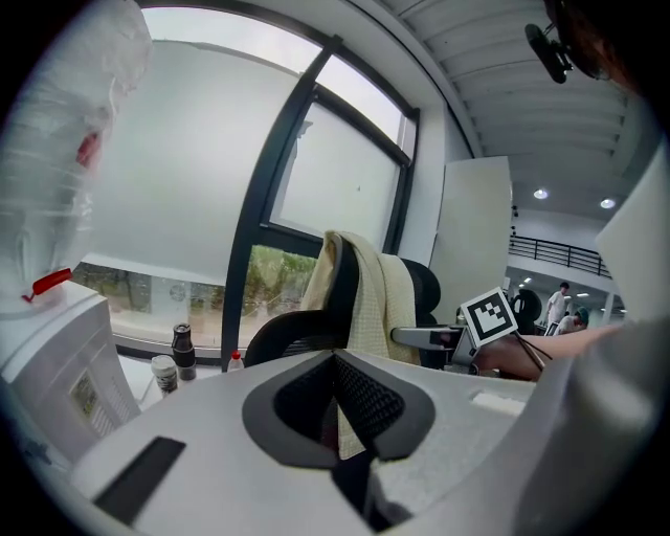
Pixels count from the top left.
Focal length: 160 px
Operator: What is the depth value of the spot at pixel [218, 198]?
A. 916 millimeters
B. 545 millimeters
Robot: B
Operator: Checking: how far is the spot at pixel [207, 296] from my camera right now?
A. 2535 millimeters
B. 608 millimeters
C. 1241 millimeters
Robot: B
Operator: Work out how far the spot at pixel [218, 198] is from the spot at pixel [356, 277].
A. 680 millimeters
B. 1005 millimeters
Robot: A
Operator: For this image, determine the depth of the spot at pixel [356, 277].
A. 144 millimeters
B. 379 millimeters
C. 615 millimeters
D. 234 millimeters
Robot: D
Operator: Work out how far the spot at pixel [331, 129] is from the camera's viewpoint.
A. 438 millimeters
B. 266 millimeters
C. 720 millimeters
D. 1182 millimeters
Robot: C
